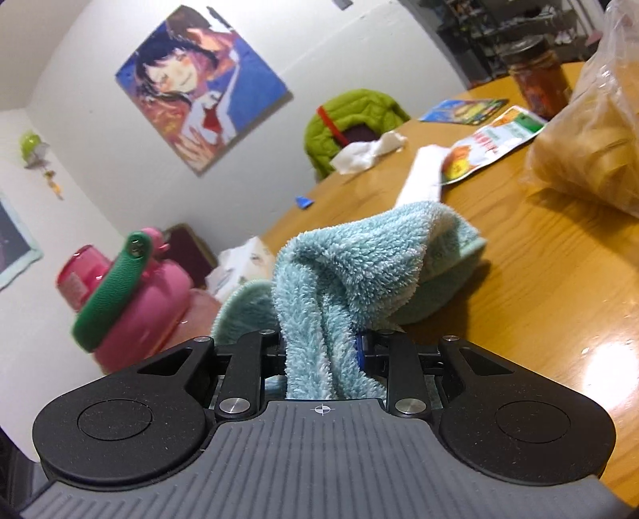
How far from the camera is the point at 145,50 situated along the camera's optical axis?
1.46 m

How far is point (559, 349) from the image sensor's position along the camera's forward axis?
111 mm

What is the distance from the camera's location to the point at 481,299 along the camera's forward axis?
0.561ft

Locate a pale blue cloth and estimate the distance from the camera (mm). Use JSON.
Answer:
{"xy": [352, 272], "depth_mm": 91}

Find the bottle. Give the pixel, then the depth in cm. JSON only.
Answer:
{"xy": [132, 304], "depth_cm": 14.1}

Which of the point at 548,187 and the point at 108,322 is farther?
the point at 548,187

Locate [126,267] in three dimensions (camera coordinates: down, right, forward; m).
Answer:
(0.003, -0.114, 0.143)

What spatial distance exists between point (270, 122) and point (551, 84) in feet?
5.98

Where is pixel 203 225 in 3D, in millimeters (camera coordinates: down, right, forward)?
(-260, -899, 2027)

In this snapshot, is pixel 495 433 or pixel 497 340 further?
pixel 497 340

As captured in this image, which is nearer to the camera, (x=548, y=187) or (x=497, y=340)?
(x=497, y=340)

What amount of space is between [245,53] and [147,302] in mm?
2041

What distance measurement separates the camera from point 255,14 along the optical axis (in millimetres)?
1451

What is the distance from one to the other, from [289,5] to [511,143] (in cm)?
201.4

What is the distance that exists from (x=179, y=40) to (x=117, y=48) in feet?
1.86

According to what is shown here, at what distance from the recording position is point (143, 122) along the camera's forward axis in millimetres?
1688

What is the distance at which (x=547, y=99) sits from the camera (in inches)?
8.96

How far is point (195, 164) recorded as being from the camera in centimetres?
185.4

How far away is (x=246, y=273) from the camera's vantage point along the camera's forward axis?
0.43 m
